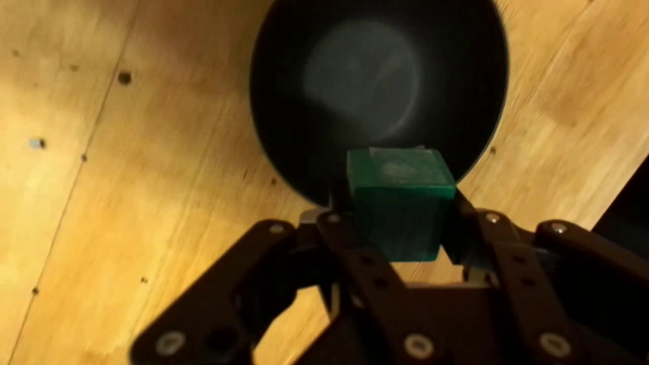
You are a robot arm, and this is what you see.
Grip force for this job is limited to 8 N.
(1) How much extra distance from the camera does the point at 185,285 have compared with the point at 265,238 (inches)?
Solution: 8.5
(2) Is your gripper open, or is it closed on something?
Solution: Closed on something
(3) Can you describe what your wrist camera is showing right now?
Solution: My black gripper is holding a green block near the edge of a black bowl. The bowl sits on a light wooden surface with a few small dark holes or marks in it.
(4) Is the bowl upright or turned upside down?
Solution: The bowl is upright.
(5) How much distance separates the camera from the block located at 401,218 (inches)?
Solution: 5.6
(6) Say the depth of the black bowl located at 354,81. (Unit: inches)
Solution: 11.3
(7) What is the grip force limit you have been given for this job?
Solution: 8 N
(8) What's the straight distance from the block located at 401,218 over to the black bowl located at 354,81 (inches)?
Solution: 6.7
